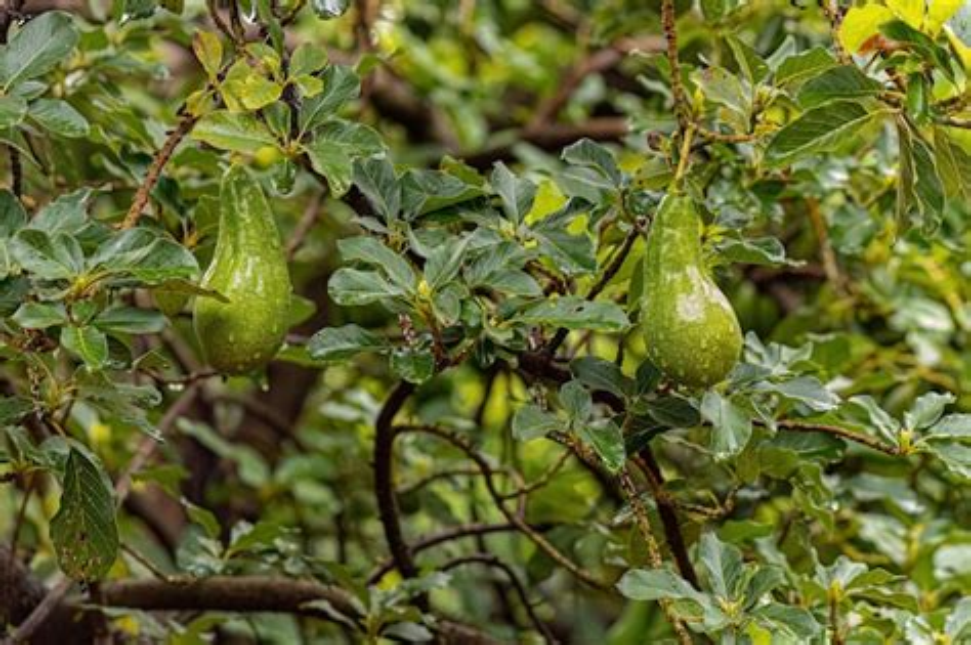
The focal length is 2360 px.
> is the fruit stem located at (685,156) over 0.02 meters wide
no
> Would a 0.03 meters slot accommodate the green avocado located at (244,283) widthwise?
no
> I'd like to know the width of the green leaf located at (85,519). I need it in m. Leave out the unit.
0.05
